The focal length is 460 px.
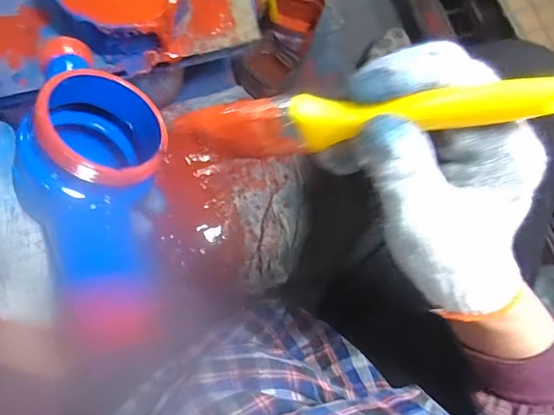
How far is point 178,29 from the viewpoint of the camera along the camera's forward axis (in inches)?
22.55

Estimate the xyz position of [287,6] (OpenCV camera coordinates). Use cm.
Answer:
(1.4, -34.7, 79.7)

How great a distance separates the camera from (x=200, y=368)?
37.5 centimetres

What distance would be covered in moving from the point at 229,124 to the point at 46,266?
159 millimetres

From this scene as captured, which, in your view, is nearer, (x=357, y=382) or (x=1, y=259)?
(x=1, y=259)

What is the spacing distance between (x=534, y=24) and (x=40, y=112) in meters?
0.696

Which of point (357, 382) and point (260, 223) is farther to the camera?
point (260, 223)

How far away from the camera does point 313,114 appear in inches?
8.47

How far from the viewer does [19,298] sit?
27.5 centimetres

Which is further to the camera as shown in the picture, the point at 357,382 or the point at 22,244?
the point at 357,382

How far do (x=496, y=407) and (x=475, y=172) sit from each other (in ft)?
0.569

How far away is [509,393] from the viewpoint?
304 mm

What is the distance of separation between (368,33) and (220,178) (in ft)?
1.404

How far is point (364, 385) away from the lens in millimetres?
397

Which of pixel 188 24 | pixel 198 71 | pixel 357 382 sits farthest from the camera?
pixel 198 71

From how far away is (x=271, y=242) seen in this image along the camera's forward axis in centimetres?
74.0

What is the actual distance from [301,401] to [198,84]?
605 millimetres

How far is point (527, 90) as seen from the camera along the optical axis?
0.188m

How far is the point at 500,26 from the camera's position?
0.744 m

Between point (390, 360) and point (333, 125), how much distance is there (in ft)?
1.907

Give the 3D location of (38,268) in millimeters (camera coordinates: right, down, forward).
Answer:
(-154, 39, 277)

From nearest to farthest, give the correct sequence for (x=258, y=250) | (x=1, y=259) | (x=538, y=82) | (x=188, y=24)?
1. (x=538, y=82)
2. (x=1, y=259)
3. (x=188, y=24)
4. (x=258, y=250)

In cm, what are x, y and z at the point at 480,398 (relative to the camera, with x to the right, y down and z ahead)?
(12.6, 12.1, 32.2)
